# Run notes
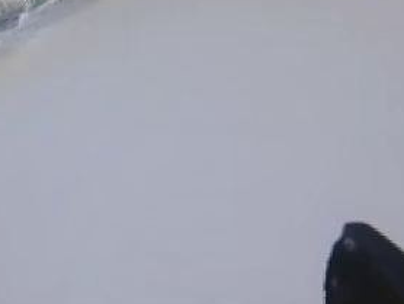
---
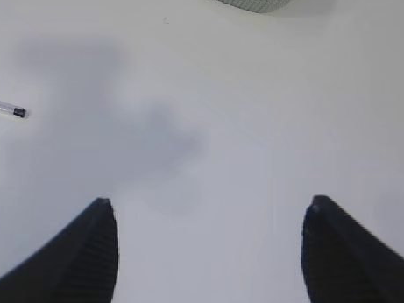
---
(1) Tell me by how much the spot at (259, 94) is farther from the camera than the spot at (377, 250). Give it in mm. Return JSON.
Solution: {"estimate_mm": 361}
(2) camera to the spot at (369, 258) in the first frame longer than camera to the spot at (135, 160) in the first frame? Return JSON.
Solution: {"estimate": false}
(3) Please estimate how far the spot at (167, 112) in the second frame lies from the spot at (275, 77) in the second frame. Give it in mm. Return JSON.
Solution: {"estimate_mm": 124}
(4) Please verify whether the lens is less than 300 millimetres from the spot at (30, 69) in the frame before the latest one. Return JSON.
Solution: {"estimate": false}
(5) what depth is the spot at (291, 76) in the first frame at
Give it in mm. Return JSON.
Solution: {"estimate_mm": 421}
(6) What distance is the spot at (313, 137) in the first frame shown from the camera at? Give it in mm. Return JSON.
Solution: {"estimate_mm": 397}
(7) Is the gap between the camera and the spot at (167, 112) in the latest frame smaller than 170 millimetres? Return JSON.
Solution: {"estimate": false}
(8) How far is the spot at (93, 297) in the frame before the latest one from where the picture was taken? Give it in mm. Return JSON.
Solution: {"estimate_mm": 347}
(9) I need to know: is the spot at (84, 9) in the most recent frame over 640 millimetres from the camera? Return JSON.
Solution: {"estimate": false}
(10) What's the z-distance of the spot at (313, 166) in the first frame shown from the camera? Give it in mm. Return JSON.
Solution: {"estimate_mm": 387}
